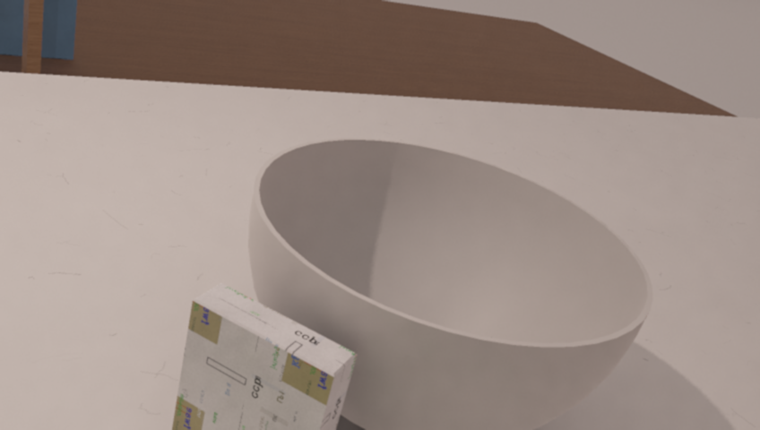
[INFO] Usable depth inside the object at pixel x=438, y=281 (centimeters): 10.0 centimetres
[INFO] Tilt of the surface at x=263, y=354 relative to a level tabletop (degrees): 90°
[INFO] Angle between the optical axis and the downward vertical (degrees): 65°
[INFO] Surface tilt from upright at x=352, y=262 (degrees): 39°
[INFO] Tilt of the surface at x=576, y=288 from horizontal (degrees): 75°
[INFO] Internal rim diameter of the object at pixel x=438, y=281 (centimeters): 19.7 centimetres
